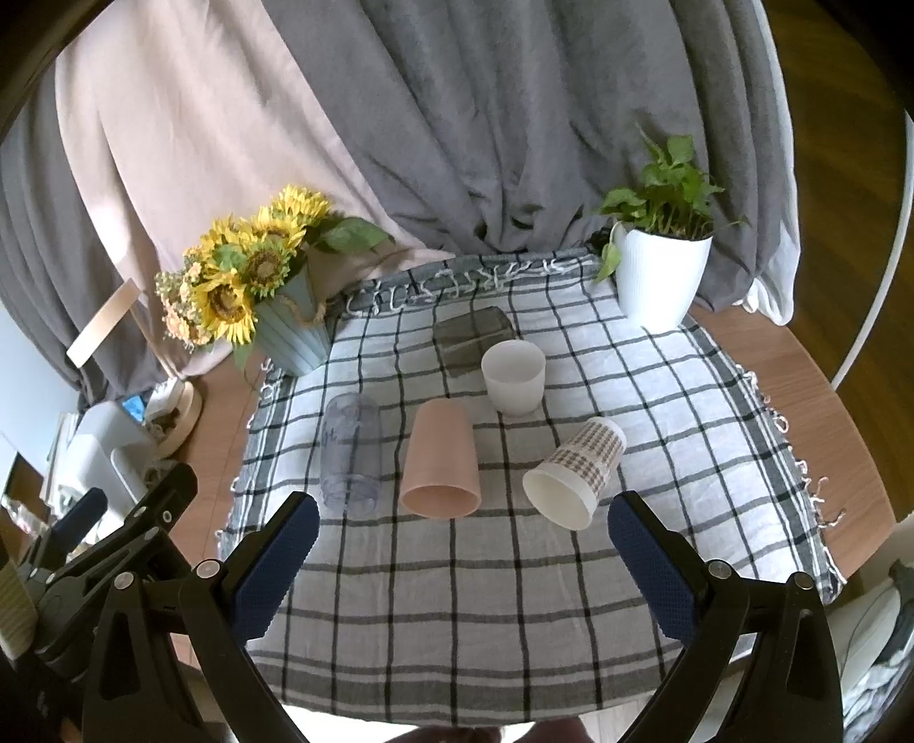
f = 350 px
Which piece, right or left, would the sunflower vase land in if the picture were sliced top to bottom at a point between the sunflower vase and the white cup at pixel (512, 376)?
left
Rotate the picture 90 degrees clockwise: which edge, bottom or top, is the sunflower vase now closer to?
top
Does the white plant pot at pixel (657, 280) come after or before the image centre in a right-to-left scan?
before
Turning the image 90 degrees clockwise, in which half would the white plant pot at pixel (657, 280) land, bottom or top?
bottom
